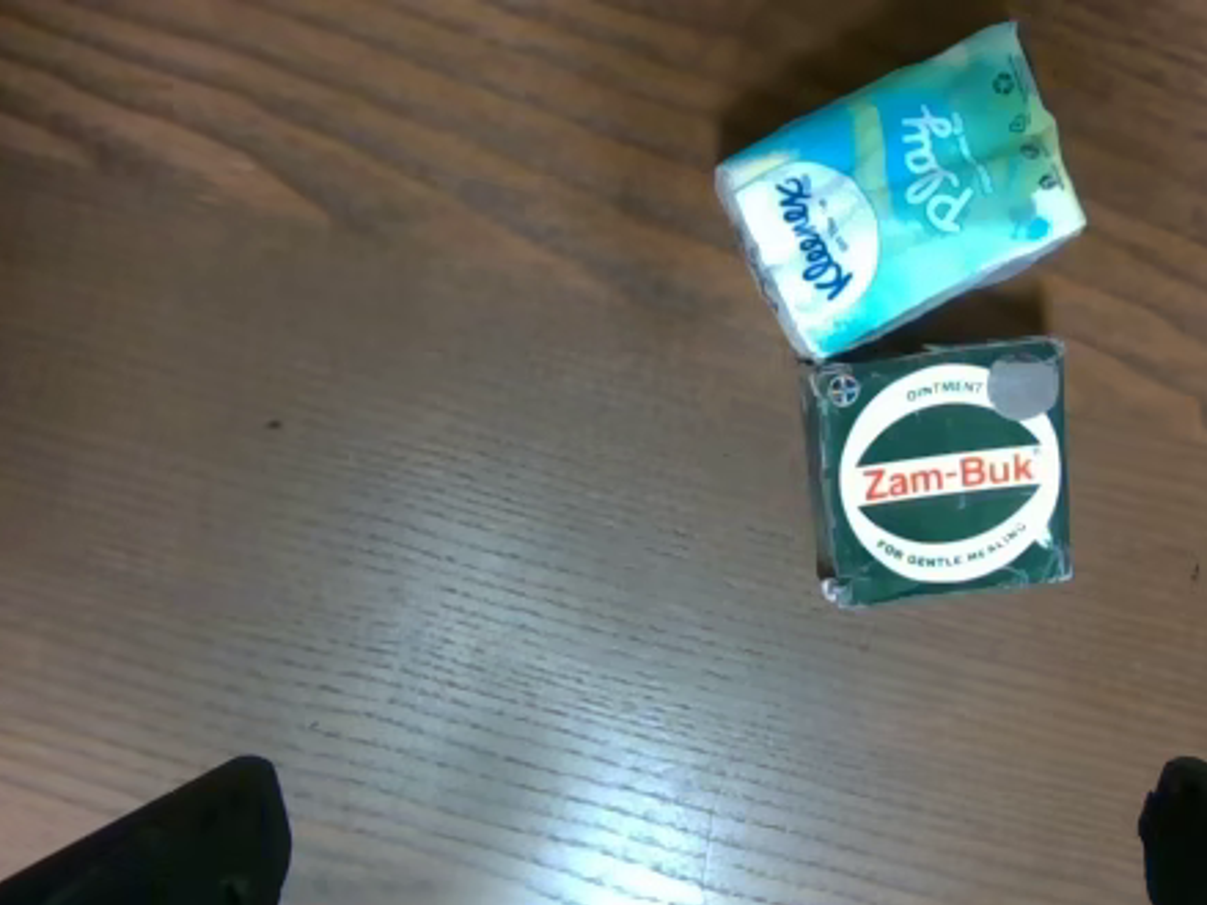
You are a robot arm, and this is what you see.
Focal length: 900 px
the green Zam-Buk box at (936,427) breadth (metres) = 0.063
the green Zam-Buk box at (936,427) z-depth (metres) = 0.222
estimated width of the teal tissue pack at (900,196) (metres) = 0.050
